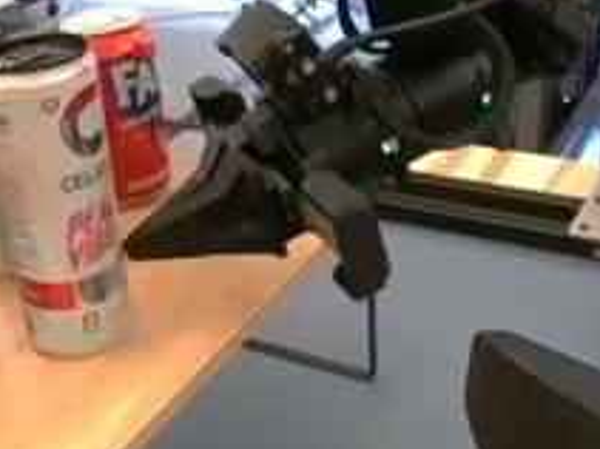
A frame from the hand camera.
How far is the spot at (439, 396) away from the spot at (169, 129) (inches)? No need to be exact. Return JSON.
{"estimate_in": 10}
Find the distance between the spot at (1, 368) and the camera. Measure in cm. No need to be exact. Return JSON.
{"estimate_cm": 44}
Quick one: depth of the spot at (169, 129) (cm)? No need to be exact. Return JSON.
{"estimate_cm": 55}
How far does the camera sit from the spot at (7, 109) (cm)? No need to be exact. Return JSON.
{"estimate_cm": 41}
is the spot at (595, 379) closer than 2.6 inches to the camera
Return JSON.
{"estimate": false}
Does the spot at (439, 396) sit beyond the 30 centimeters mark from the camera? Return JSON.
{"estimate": true}
